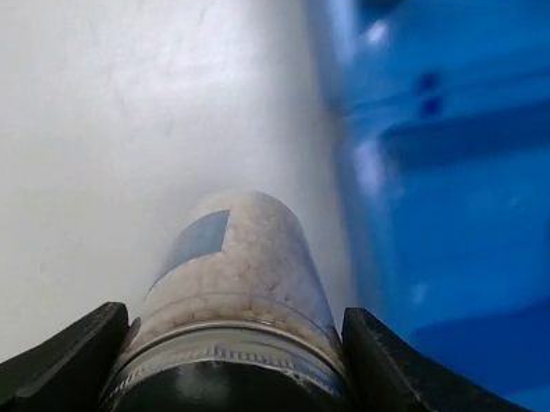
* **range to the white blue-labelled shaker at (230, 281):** 4.9 inches
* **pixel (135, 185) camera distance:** 13.0 inches
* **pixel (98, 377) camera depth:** 4.6 inches
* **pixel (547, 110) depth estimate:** 13.7 inches
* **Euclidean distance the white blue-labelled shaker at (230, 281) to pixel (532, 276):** 11.5 inches
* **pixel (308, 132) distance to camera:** 13.3 inches
